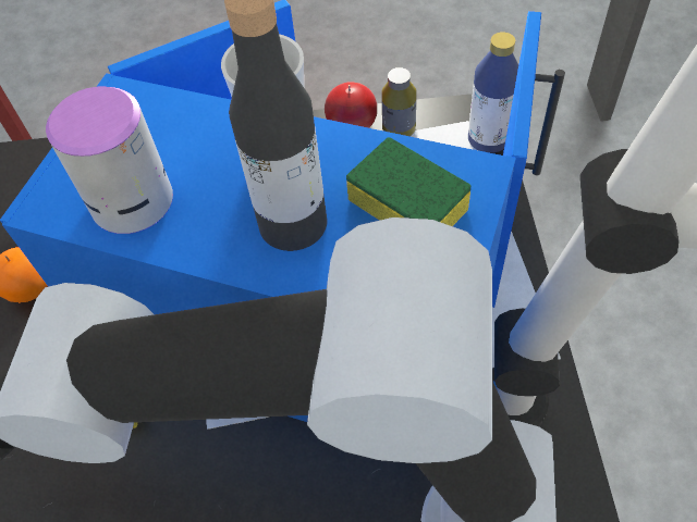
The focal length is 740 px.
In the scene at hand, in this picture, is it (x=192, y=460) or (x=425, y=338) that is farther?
(x=192, y=460)

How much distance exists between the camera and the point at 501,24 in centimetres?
256.9

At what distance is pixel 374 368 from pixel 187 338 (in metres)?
0.156

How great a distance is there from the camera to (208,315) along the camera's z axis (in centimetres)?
48.1

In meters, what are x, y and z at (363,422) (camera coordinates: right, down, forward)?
(0.008, 0.086, 0.394)

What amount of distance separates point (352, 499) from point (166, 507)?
0.654 ft

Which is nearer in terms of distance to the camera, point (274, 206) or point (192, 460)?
point (274, 206)

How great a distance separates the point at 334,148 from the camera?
0.693 m

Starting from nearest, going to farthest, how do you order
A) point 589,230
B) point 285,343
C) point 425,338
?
point 425,338 < point 285,343 < point 589,230

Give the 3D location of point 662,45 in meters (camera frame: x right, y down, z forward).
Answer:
(1.044, -0.718, 2.468)

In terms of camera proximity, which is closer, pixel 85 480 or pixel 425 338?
pixel 425 338

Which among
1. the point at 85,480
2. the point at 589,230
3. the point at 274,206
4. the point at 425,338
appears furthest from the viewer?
the point at 85,480

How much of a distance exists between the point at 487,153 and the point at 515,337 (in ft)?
0.561

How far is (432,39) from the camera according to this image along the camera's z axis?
254.6 cm

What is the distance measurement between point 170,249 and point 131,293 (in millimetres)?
87

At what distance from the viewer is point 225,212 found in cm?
65.8

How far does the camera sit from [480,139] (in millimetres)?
1025

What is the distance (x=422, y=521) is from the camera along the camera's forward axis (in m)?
0.740

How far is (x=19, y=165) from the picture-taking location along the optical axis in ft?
3.543

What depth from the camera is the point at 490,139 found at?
3.343 ft

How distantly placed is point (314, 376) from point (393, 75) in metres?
0.663

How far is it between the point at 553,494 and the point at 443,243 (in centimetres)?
32.9

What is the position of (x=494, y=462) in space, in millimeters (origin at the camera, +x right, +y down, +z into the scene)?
(100, 137, 505)
